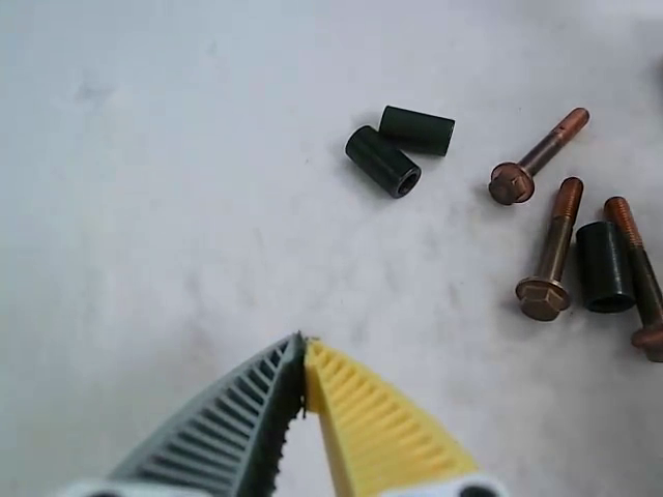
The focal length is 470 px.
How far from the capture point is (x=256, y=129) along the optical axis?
23.1 centimetres

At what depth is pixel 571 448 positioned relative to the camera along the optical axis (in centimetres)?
16.2

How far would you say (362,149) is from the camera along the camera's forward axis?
0.693 ft

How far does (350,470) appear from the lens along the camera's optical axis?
0.083m

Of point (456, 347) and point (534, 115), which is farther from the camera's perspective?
point (534, 115)

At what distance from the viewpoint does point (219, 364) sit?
0.589 feet

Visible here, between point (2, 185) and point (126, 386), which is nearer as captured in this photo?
point (126, 386)

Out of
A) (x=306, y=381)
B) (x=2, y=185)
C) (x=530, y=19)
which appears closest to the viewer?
(x=306, y=381)

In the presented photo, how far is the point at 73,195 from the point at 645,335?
246 millimetres

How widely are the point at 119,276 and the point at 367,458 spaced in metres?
0.150

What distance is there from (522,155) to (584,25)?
9.9cm

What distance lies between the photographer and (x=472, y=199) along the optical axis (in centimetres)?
20.9

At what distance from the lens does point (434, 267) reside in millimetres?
195

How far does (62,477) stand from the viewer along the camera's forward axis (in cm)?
16.3

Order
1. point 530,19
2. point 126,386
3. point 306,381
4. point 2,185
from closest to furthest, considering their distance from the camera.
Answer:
point 306,381, point 126,386, point 2,185, point 530,19

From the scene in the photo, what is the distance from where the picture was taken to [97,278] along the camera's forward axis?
19.7 centimetres

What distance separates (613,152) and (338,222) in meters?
0.132

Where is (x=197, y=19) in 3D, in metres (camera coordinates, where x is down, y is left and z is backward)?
(-0.132, 0.077, -0.269)

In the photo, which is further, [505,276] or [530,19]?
[530,19]

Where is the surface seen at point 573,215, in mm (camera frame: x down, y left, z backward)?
(-15, -102, -199)

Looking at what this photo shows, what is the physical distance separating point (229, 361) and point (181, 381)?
0.019m

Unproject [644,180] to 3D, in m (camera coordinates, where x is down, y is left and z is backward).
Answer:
(-0.031, -0.139, -0.209)

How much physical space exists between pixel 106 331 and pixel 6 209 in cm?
8.2
